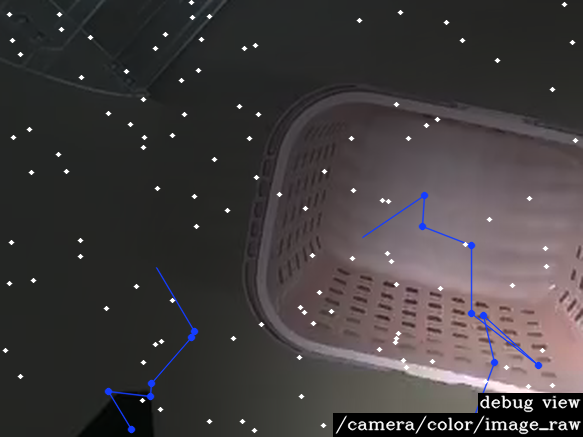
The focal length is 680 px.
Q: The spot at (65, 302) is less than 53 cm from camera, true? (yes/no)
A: no
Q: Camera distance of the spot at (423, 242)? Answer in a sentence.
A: The spot at (423, 242) appears at a camera distance of 63.9 cm.
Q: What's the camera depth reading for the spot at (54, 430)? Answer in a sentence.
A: By my estimate, the spot at (54, 430) is 75.7 cm from the camera.
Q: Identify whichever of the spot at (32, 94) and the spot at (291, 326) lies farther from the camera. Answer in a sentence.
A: When the spot at (32, 94) and the spot at (291, 326) are compared by camera distance, the farther is the spot at (32, 94).
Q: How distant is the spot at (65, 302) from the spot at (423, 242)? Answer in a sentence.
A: In the real scene, the spot at (423, 242) and the spot at (65, 302) are separated by 36.7 cm, point to point.
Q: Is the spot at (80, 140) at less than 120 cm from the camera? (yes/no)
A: yes
